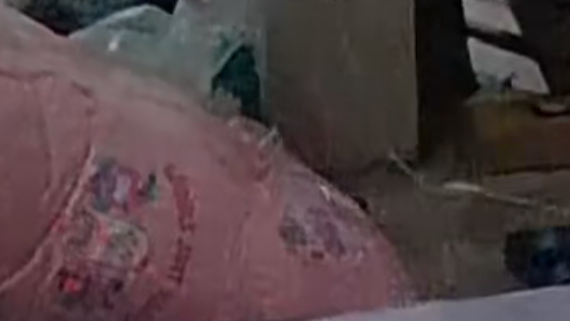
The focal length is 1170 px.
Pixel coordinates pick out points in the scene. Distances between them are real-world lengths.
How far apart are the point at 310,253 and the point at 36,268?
0.27 m

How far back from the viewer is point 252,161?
115.4 centimetres

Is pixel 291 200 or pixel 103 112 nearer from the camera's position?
pixel 103 112

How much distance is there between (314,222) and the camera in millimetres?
1155

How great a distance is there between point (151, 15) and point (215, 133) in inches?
26.67

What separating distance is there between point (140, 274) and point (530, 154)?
109.7cm

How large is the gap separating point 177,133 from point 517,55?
1.43 meters

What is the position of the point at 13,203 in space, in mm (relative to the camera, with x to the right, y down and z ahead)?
(-242, 39, 1029)

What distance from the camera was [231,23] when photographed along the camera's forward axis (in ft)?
5.33

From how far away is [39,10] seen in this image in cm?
252.5

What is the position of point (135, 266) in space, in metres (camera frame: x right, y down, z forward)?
(-0.134, 0.096, 1.047)

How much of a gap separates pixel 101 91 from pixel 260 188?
18.3cm

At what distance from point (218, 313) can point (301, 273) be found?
3.70 inches

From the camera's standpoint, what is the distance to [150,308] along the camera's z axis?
1.06 m

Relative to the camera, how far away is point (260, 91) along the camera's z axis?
65.74 inches

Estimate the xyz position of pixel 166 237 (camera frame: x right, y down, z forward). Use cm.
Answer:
(-10.7, 7.0, 105.8)

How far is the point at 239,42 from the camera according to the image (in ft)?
5.30

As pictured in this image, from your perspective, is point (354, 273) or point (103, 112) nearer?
point (103, 112)

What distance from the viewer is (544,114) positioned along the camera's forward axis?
2022mm

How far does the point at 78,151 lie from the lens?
3.334 ft
